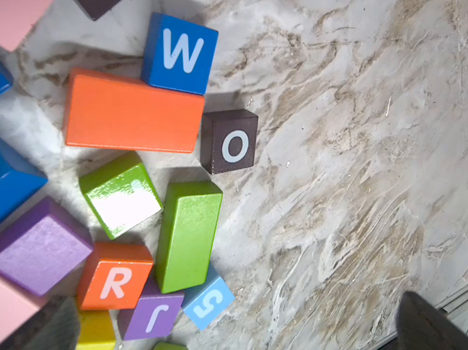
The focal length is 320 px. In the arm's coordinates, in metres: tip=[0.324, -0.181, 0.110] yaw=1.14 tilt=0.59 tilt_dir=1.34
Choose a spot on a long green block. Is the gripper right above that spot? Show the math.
Long green block: at (193, 199)
Spot straight below the gripper: (147, 187)
Gap right in the picture ≈ 0.024 m
Gap up in the picture ≈ -0.016 m
Picture right, in the arm's axes = (cos(yaw), sin(yaw)) = (cos(1.14), sin(1.14)) = (0.418, 0.909)
Picture up, in the arm's axes = (-sin(yaw), cos(yaw)) = (-0.909, 0.418)
Move = gap right × picture right + gap up × picture up = 0.024 × (0.418, 0.909) + (-0.016) × (-0.909, 0.418) = (0.025, 0.015) m
Target = tip + move = (0.324, -0.181) + (0.025, 0.015) = (0.349, -0.166) m
Distance to move = √(0.025² + 0.015²) = 0.029 m
Lined up (within 0.02 m)? 0.029 ≥ 0.02, so no
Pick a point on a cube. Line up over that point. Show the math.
Cube: at (44, 245)
Spot straight below the gripper: (147, 187)
Gap right in the picture ≈ -0.048 m
Gap up in the picture ≈ -0.013 m
Picture right, in the arm's axes = (cos(yaw), sin(yaw)) = (cos(1.14), sin(1.14)) = (0.418, 0.909)
Picture up, in the arm's axes = (-sin(yaw), cos(yaw)) = (-0.909, 0.418)
Move = gap right × picture right + gap up × picture up = -0.048 × (0.418, 0.909) + (-0.013) × (-0.909, 0.418) = (-0.008, -0.049) m
Target = tip + move = (0.324, -0.181) + (-0.008, -0.049) = (0.316, -0.230) m
Distance to move = √((-0.008)² + (-0.049)²) = 0.050 m
Already lined up (within 0.02 m)? 0.050 ≥ 0.02, so no
